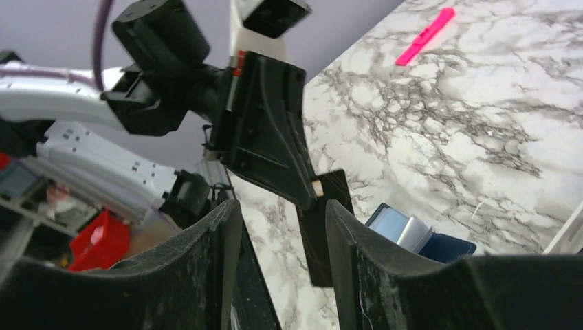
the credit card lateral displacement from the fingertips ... right 35mm
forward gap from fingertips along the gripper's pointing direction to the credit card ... 52mm
